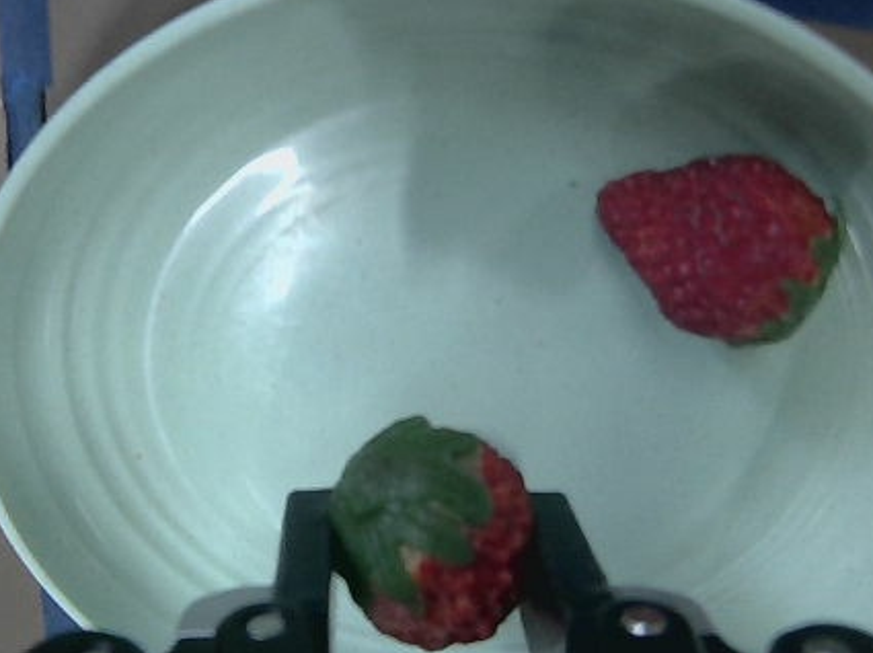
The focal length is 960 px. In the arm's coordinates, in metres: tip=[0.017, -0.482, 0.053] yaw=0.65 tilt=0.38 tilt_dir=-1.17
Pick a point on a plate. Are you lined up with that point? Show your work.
Plate: at (300, 228)
Where the gripper would land: (430, 542)
Offset right in the image ≈ -0.026 m
Offset up in the image ≈ 0.035 m
Image right, in the arm's axes = (cos(yaw), sin(yaw)) = (cos(0.65), sin(0.65)) = (0.796, 0.605)
Image up, in the arm's axes = (-sin(yaw), cos(yaw)) = (-0.605, 0.796)
Move = offset right × image right + offset up × image up = -0.026 × (0.796, 0.605) + 0.035 × (-0.605, 0.796) = (-0.042, 0.012) m
Target = tip + move = (0.017, -0.482) + (-0.042, 0.012) = (-0.025, -0.470) m
Length of the move = √((-0.042)² + 0.012²) = 0.044 m
Lined up (within 0.02 m)? 0.044 ≥ 0.02, so no
